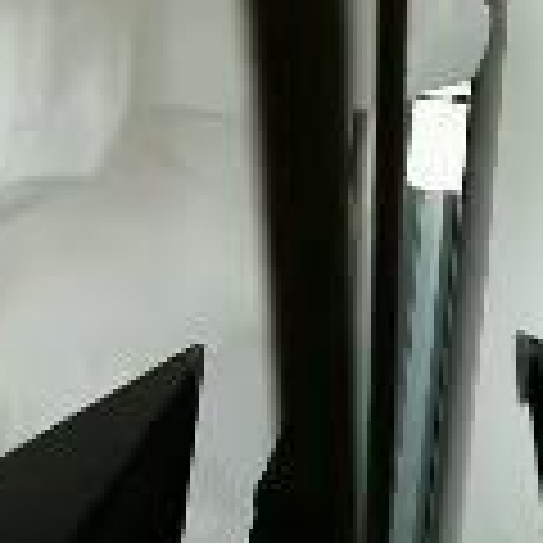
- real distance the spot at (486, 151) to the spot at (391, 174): 3.7 cm
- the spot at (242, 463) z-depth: 29.8 cm
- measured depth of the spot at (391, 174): 31.6 cm
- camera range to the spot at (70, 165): 27.7 cm
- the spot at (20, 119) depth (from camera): 27.1 cm
